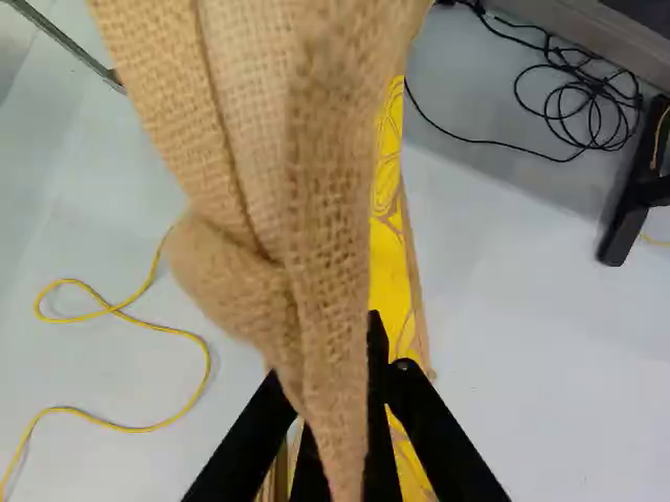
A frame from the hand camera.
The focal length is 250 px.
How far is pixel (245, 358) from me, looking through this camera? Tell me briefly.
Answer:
Close to 72.2 centimeters.
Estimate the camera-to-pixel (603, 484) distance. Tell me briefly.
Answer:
Around 73.9 centimeters.
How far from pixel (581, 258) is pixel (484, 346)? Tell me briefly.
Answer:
Roughly 40.0 centimeters.
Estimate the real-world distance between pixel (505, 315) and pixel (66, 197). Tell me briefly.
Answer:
My estimate is 134.5 centimeters.
